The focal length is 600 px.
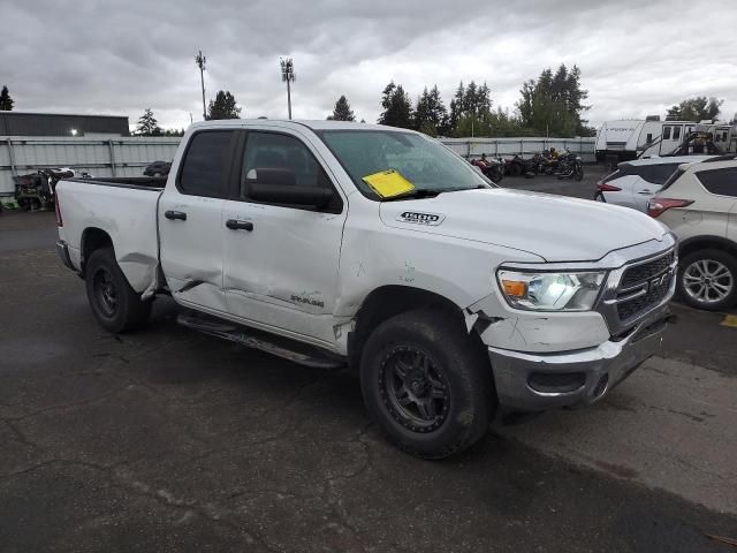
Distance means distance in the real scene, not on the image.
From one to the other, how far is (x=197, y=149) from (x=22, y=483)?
264cm

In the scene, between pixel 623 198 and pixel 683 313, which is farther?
pixel 623 198

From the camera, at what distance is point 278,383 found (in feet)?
15.0

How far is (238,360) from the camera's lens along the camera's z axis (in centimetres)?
508

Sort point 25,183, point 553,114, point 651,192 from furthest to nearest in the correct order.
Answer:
1. point 553,114
2. point 25,183
3. point 651,192

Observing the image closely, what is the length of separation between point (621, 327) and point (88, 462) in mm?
3006

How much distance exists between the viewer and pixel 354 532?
110 inches

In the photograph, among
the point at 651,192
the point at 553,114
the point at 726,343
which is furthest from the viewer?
the point at 553,114

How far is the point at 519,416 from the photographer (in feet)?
11.1

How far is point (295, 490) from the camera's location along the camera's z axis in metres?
3.13

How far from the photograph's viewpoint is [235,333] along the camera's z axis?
4441mm

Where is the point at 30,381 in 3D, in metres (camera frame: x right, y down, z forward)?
(-2.58, 0.80, 4.59)

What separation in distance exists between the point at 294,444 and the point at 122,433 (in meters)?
1.10

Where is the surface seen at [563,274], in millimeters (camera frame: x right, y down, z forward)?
(934, -8, 2871)

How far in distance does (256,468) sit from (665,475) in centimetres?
223

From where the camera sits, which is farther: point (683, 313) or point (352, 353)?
point (683, 313)

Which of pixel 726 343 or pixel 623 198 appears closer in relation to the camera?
pixel 726 343

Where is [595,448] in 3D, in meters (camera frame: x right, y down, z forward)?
(1.35, 1.02, 3.55)

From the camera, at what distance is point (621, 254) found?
9.93ft

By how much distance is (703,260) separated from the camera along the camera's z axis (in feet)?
21.3

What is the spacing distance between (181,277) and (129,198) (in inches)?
39.2

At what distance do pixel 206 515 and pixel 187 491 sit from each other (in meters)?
0.26

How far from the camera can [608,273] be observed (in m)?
2.92
